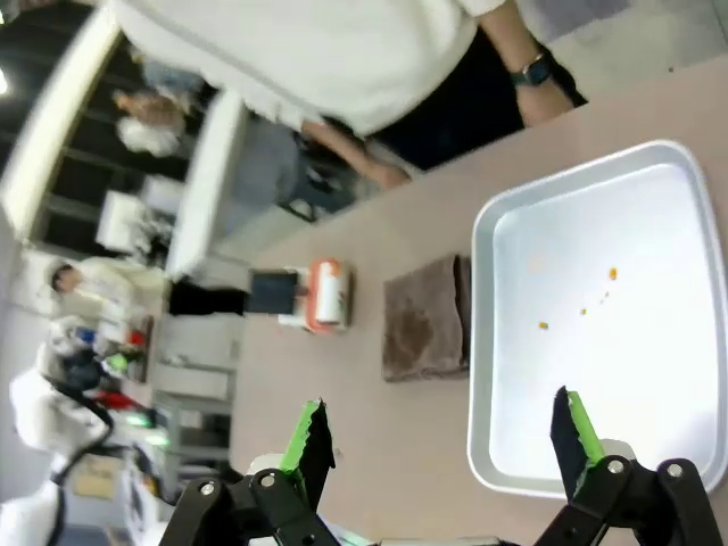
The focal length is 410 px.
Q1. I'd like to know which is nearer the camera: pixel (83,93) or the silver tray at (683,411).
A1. the silver tray at (683,411)

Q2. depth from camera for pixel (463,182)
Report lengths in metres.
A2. about 0.57 m

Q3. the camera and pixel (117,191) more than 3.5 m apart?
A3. yes

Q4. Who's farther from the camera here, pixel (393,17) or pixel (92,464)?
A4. pixel (92,464)

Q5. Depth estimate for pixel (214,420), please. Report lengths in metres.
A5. about 2.36 m

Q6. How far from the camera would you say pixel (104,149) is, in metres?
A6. about 4.24 m

